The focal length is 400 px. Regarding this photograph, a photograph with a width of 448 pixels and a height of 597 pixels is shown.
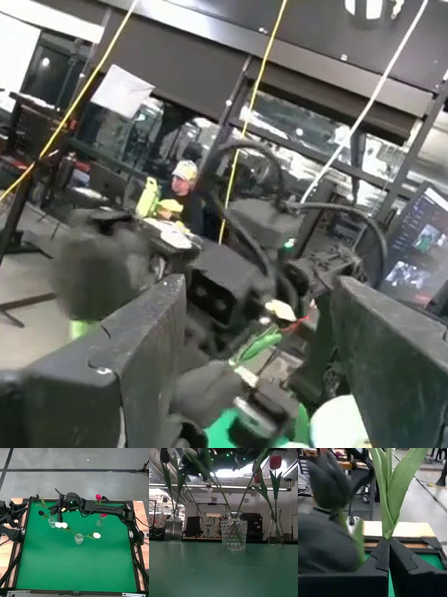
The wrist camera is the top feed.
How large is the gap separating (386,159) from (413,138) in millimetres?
258

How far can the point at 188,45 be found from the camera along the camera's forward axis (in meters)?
3.559

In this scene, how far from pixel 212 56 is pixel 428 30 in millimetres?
1721

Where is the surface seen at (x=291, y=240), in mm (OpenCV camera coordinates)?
(55, 14, 330)

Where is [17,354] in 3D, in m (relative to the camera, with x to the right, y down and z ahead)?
(-1.027, 0.644, 1.972)

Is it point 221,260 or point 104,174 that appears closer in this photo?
point 221,260

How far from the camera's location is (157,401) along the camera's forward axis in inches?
2.90

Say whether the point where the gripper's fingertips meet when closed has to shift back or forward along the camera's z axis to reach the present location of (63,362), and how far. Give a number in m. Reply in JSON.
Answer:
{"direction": "back", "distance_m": 0.048}

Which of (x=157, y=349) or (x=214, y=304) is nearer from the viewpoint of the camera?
(x=157, y=349)

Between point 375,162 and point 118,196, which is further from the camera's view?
point 375,162

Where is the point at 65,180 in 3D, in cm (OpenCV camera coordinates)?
(-93.0, -25.1, 235.4)

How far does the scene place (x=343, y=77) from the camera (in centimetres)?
319.9

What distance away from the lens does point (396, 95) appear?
3126 millimetres

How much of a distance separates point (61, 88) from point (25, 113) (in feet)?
4.538

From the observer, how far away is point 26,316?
230.8cm

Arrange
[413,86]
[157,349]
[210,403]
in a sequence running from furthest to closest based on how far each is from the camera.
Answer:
[413,86] > [210,403] > [157,349]

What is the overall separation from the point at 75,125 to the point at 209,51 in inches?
65.17

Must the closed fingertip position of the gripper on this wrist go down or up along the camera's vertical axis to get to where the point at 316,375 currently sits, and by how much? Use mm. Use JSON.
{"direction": "down", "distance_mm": 268}

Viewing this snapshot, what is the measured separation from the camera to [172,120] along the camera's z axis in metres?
3.676

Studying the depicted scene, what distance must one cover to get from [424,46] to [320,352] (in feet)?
10.188

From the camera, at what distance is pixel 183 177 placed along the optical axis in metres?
3.270

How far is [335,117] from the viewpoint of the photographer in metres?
3.355

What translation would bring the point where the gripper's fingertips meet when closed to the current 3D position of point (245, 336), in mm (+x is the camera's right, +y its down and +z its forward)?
(6, 62, 184)

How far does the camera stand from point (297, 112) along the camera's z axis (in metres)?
3.483

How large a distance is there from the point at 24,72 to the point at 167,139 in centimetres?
142.0

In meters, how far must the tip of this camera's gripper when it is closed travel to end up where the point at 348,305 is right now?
0.025

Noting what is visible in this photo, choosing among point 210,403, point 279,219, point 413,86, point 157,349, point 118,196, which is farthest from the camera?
point 413,86
